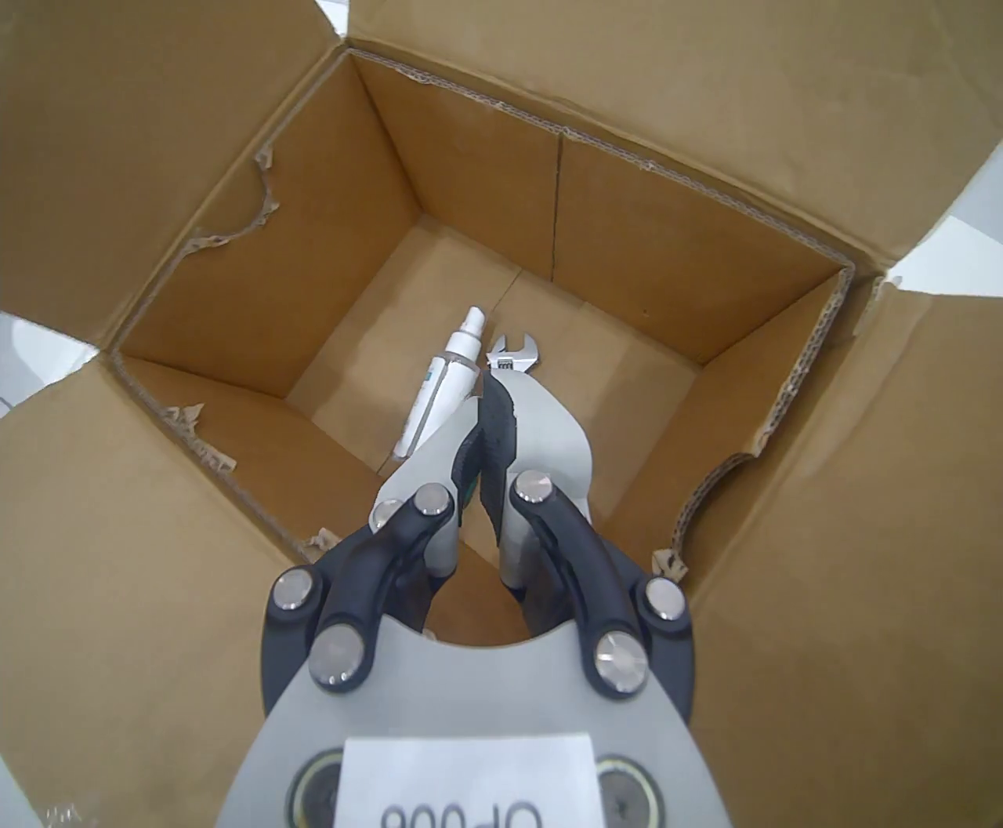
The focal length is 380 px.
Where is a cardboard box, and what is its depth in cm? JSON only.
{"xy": [689, 234], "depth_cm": 18.0}
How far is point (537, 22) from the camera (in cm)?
15.3
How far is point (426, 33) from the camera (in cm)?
17.7
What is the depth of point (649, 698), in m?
0.052
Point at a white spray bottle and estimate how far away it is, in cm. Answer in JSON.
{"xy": [441, 383], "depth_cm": 28.8}
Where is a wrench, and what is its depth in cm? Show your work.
Location: (512, 354)
Endpoints: (487, 352), (538, 352)
Span in the image = 538 - 487 = 51 px
Actual span ≈ 4.2 cm
Depth = focal length · actual span / span in the image = 380 · 4.2 / 51 = 31.3 cm
